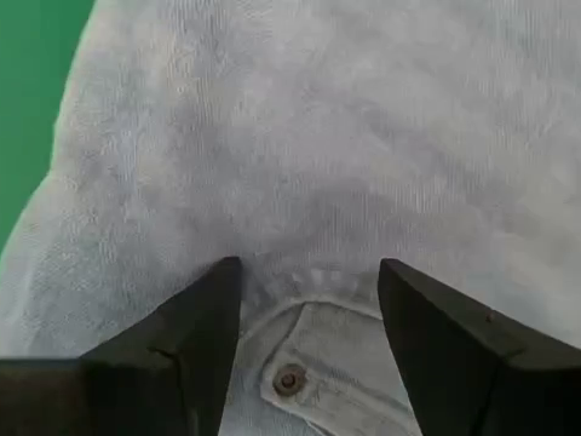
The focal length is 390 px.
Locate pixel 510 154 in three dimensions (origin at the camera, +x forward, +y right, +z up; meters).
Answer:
(0.132, 0.072, 0.021)

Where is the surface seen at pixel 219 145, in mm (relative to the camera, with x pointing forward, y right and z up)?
(112, -21, 21)

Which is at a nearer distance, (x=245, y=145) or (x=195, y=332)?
(x=195, y=332)

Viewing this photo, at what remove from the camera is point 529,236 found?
0.448 ft

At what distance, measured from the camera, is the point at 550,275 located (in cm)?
13.8

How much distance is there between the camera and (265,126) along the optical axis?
114mm

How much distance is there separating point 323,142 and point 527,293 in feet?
0.287

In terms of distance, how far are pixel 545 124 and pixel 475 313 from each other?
9.4 centimetres

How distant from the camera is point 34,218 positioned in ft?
0.347

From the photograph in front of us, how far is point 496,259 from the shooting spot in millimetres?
134

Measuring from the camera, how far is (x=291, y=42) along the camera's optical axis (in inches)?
4.56

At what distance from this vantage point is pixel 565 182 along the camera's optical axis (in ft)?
0.453

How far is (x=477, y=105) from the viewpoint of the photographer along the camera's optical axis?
12.9cm

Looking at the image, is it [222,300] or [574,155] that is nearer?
[222,300]

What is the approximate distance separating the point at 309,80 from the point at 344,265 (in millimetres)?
57

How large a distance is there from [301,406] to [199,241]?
0.058 metres

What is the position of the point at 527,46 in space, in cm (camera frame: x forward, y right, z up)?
(13.3, 7.8, 5.7)

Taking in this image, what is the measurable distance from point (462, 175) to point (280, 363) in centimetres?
8.2

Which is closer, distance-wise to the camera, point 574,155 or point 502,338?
point 502,338

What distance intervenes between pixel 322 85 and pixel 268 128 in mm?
21

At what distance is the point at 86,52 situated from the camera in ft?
0.356
